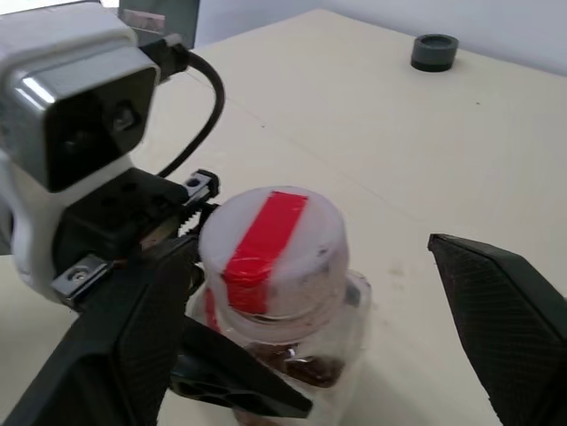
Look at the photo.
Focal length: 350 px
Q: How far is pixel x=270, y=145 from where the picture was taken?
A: 42.5 centimetres or so.
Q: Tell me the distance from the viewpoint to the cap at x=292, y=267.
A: That's 8.8 centimetres.
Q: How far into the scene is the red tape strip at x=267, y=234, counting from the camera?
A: I'd say 9.6 centimetres.
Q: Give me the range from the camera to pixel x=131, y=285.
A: About 6.9 centimetres.
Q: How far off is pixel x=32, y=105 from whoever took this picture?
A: Close to 9.1 centimetres.
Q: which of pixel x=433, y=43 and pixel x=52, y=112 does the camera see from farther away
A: I think pixel x=433, y=43.
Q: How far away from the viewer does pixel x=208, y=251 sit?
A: The depth is 9.8 centimetres.
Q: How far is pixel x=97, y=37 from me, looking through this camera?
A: I'd say 10.4 centimetres.
